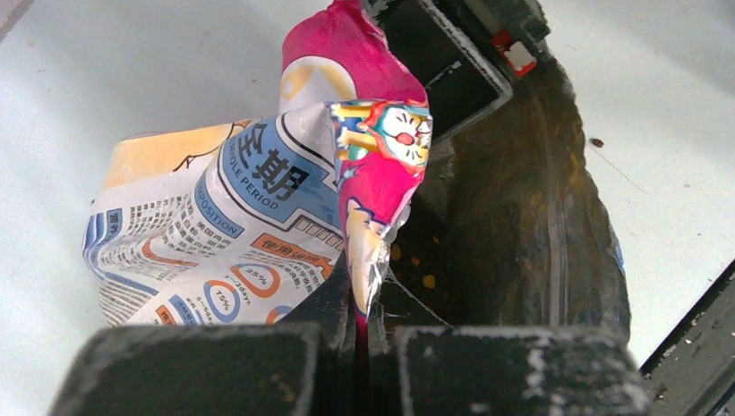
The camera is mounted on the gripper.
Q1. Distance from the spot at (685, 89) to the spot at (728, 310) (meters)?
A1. Around 0.204 meters

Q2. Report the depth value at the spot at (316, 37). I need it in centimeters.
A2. Around 14.6 centimeters

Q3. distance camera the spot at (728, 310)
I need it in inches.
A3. Around 13.2 inches

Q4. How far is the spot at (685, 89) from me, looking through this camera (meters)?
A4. Around 0.349 meters

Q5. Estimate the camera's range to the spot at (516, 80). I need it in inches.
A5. Around 6.3 inches

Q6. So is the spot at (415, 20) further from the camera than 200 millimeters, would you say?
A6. No

